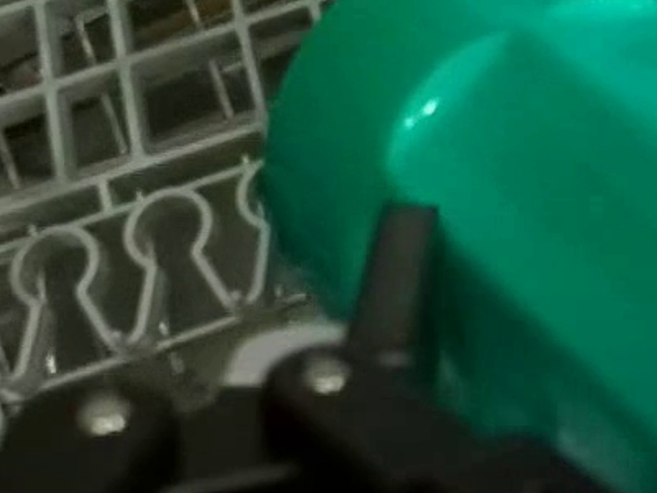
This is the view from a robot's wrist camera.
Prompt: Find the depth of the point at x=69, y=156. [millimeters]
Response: Depth: 224 mm.

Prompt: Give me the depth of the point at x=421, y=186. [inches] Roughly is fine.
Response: I'd say 6 in.

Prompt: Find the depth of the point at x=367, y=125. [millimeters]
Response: 175 mm.

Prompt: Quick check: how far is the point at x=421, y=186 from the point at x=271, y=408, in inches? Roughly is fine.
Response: Straight line: 2 in.

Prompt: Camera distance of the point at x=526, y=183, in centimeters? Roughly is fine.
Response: Depth: 15 cm.

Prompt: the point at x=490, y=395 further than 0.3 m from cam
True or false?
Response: False.

